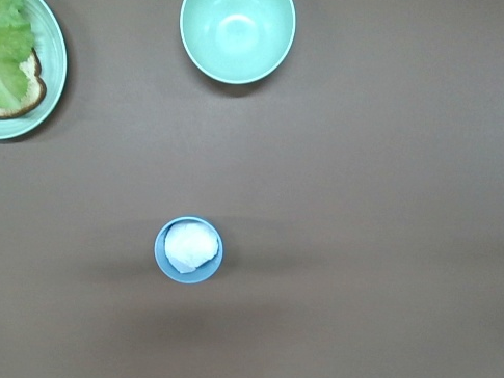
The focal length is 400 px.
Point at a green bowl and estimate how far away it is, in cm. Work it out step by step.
Location: (237, 34)
Endpoints: (182, 38), (292, 38)
Span in pixels = 292 - 182 = 110 px
Physical span ≈ 13.2 cm
Depth = focal length * physical span / span in pixels = 400 * 13.2 / 110 = 48.0 cm
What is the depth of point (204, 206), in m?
0.56
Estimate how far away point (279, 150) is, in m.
0.55
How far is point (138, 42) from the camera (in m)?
0.52
